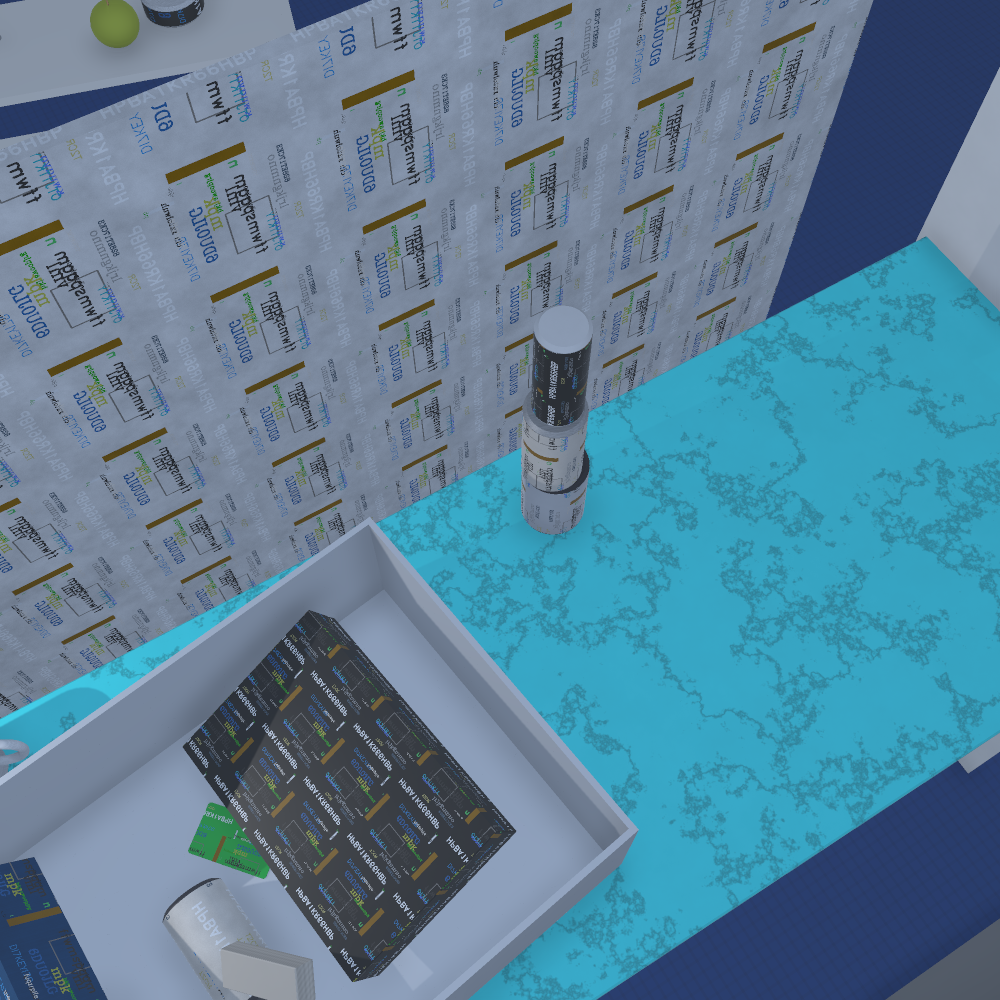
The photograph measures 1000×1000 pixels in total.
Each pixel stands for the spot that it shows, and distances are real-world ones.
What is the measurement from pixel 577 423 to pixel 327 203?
359mm

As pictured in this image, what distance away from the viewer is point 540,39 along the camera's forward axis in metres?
1.194

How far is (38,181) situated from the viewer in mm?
1005

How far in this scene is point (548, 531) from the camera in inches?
52.40

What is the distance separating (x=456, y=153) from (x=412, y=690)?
1.928 ft

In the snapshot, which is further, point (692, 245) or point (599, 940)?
point (692, 245)

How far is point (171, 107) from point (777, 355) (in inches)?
31.14

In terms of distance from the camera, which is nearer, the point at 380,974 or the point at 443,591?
the point at 380,974

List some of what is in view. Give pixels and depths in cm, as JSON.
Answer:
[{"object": "block", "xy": [267, 972], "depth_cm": 100.7}, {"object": "box", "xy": [346, 795], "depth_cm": 109.9}]

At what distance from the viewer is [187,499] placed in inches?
60.02

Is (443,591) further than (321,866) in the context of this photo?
Yes

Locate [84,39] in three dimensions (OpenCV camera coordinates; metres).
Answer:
(-0.587, -0.650, 1.633)

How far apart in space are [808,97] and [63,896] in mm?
1325

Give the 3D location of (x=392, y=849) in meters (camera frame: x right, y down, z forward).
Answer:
(-0.099, 0.323, 1.069)

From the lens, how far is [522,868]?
1.168m

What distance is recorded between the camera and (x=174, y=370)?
1302 mm

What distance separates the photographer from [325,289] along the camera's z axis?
1.331 meters

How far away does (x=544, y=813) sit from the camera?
119.3cm
